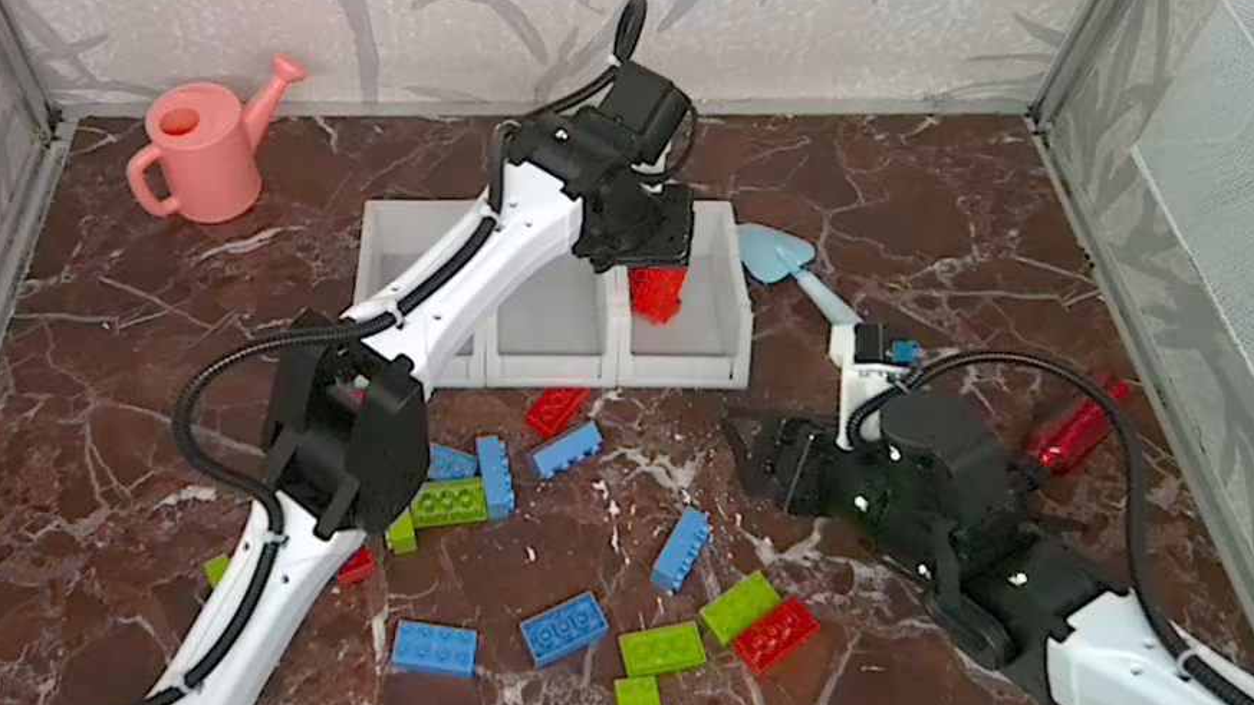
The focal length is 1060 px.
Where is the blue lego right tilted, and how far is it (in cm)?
(690, 533), 88.1 cm
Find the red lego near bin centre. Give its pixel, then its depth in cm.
(553, 412), 96.0 cm
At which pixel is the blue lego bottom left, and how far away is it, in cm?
(418, 646), 83.5 cm
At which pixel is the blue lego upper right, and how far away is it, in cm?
(586, 441), 93.6 cm
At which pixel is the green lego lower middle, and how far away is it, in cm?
(670, 649), 84.0 cm
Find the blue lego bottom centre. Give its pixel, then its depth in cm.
(553, 633), 83.7 cm
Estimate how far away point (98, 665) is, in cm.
84.0
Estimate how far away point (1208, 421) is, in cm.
100.8
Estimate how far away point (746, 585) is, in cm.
87.8
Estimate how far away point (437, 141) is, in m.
1.21
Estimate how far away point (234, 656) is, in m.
0.65
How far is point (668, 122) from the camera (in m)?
0.81
